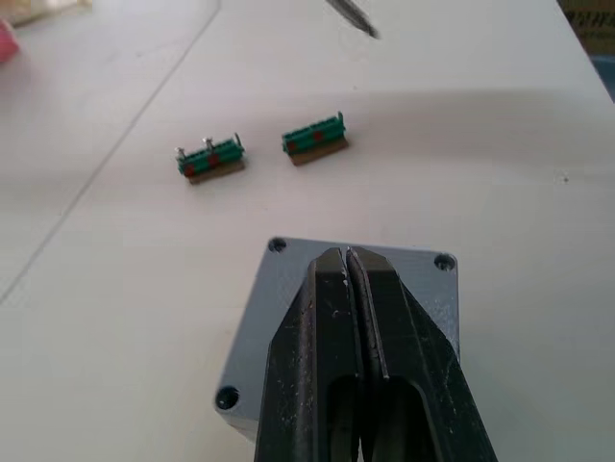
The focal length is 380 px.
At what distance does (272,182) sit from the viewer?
27.1 cm

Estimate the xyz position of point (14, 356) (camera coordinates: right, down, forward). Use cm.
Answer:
(-16.4, 7.2, 21.0)

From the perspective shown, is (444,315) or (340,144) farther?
(340,144)

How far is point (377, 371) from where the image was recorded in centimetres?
5.8

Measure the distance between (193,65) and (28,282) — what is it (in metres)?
0.277

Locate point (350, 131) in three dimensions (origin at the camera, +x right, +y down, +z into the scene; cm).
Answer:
(3.3, -7.5, 29.6)

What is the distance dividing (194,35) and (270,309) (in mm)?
447

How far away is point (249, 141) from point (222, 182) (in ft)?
0.160

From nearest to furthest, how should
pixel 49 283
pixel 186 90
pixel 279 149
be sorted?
1. pixel 49 283
2. pixel 279 149
3. pixel 186 90

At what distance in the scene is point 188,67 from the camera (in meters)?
0.413

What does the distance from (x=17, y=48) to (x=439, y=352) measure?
62.4 centimetres

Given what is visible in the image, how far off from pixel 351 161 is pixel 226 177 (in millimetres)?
92

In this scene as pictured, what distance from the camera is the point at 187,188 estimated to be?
0.920 ft

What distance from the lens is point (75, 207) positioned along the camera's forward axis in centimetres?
28.8

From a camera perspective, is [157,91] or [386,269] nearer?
[386,269]

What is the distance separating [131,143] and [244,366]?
0.901ft

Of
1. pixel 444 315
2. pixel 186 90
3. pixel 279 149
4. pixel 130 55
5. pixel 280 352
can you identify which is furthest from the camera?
pixel 130 55

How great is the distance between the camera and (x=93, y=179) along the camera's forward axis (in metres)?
0.306

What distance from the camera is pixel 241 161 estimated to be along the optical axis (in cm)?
28.8

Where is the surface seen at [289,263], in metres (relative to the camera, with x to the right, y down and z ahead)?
(-0.007, 0.013, 0.147)

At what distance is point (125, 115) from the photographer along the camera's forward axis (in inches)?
14.35

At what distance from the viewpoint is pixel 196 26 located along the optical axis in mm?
488

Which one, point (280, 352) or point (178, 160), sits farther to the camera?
point (178, 160)
